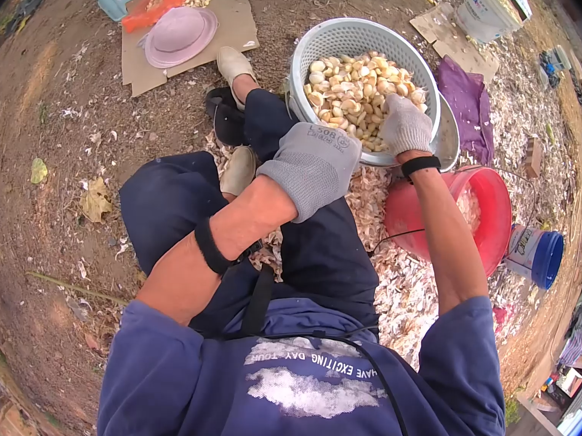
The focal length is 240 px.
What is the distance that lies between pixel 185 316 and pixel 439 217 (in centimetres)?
37.4

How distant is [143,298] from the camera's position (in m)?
0.230

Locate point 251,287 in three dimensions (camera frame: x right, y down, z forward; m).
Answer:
(-0.069, 0.122, 0.395)

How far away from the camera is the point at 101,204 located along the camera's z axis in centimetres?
68.0

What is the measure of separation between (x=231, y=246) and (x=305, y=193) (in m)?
0.094

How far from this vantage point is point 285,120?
1.550 feet

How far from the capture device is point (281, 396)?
0.178 meters

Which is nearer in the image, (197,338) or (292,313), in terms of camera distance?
(197,338)

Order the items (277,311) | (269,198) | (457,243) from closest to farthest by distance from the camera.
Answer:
(269,198)
(457,243)
(277,311)

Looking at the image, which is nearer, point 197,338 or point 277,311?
point 197,338

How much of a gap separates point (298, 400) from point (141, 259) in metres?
0.266

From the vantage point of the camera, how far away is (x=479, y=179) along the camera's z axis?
544 mm

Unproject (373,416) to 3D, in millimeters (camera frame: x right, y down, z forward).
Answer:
(85, 198, 161)

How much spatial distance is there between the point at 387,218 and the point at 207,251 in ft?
2.197

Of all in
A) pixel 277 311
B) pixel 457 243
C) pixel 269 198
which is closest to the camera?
pixel 269 198

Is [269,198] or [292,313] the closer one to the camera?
[269,198]

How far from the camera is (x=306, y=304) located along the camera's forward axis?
1.286 feet

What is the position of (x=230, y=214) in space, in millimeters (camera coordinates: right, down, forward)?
(-64, -4, 245)

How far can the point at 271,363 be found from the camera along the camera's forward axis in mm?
217

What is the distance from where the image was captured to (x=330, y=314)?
14.96 inches

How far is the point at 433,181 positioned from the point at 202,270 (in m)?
0.349

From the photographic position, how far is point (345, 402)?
0.604 ft

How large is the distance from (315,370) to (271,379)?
0.059 m
